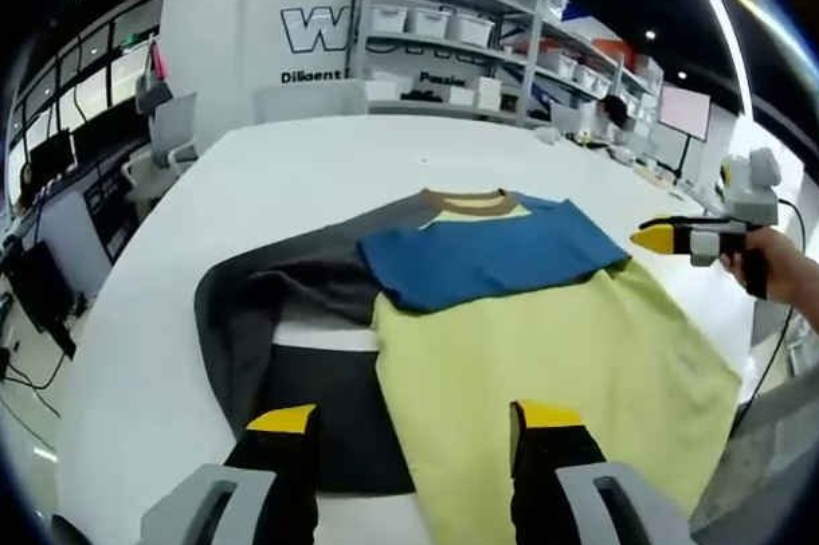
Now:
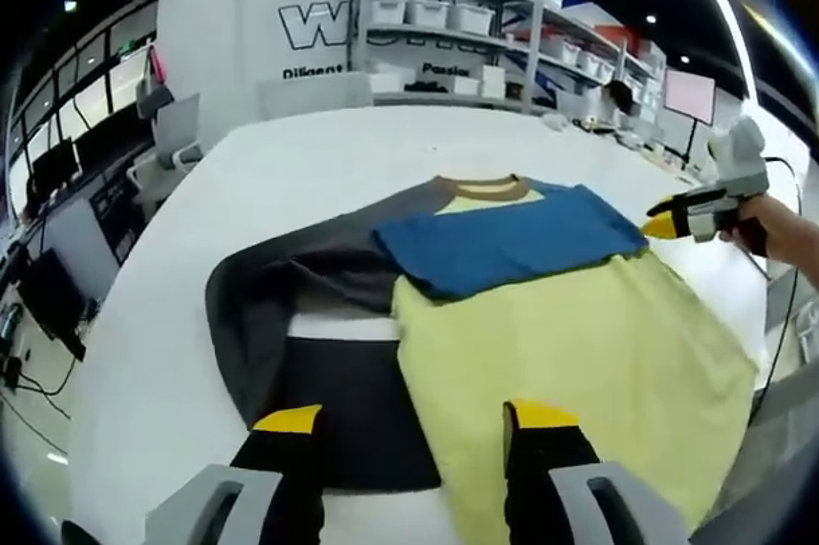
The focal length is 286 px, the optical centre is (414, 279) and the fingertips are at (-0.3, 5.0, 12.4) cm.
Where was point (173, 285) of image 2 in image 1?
[164, 289]
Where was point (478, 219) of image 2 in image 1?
[462, 233]
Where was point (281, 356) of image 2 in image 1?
[266, 363]
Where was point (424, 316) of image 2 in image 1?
[403, 328]
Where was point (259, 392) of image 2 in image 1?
[244, 398]
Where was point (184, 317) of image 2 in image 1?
[173, 322]
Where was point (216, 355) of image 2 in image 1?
[204, 360]
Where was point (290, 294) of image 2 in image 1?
[276, 303]
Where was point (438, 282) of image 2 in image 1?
[411, 295]
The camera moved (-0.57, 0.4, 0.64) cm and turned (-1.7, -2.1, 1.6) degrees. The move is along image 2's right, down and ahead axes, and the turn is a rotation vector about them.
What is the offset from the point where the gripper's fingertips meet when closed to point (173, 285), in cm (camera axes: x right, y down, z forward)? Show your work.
Match in image 1: (164, 289)
Lens distortion: too large to triangulate
Estimated depth ≈ 19.4 cm
Right of the camera ≈ -22.3 cm
Down from the camera ≈ 0.5 cm
Offset = (right, down, depth) - fingertips = (-22.3, 0.5, 19.4) - (-0.3, 5.0, 12.4) = (-22.0, -4.5, 7.0) cm
Between the fingers? no
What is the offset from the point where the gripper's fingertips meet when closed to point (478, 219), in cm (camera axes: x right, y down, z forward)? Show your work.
Match in image 1: (462, 233)
Lens distortion: small
Without the rotation = (462, 233) rotated by (1.7, 2.1, -1.6) degrees = (472, 222)
Shift in x = 472 - 478 = -6 px, too small to triangulate
Estimated depth ≈ 27.1 cm
Right of the camera ≈ 6.3 cm
Down from the camera ≈ -5.9 cm
Offset = (right, down, depth) - fingertips = (6.3, -5.9, 27.1) - (-0.3, 5.0, 12.4) = (6.6, -10.9, 14.7) cm
Between the fingers? no
